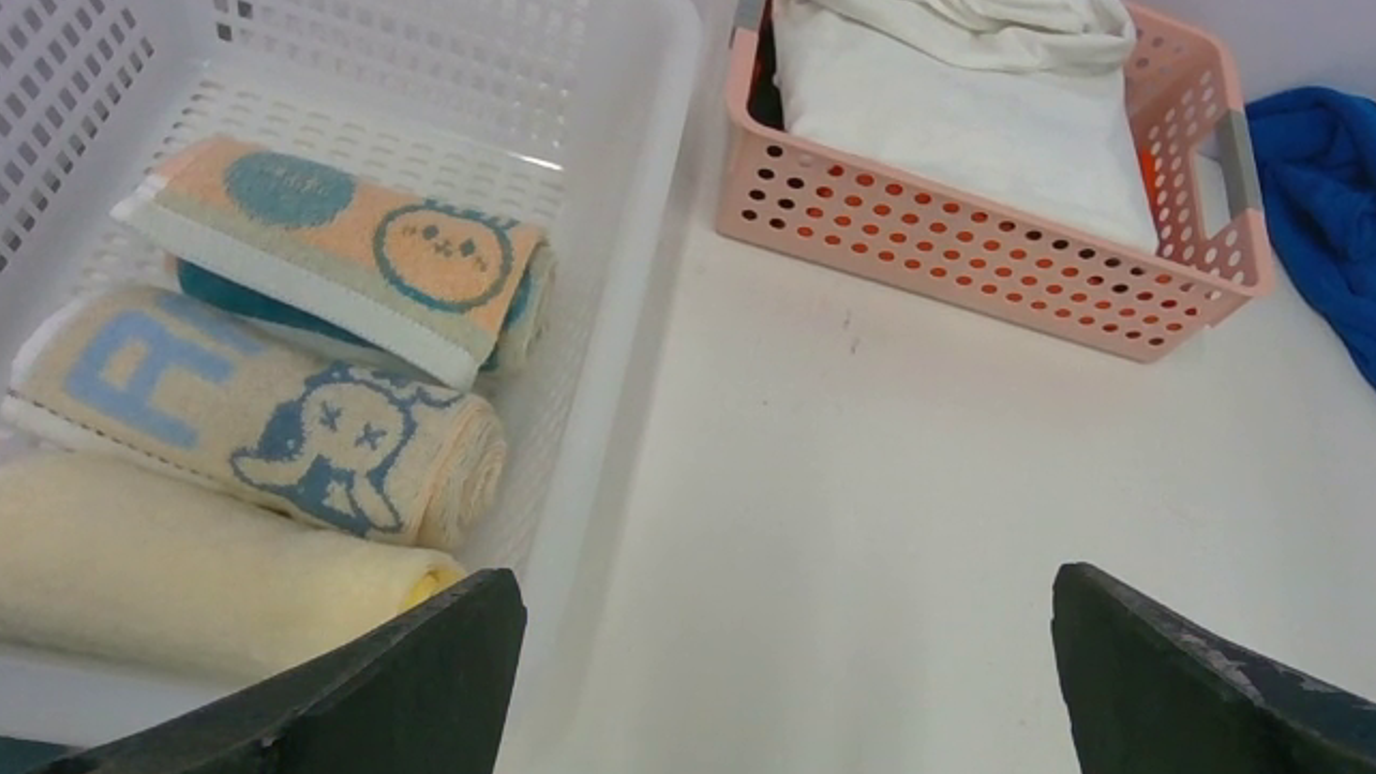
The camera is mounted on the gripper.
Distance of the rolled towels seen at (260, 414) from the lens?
Its depth is about 0.301 m.
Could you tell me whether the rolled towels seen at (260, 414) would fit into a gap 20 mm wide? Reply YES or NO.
NO
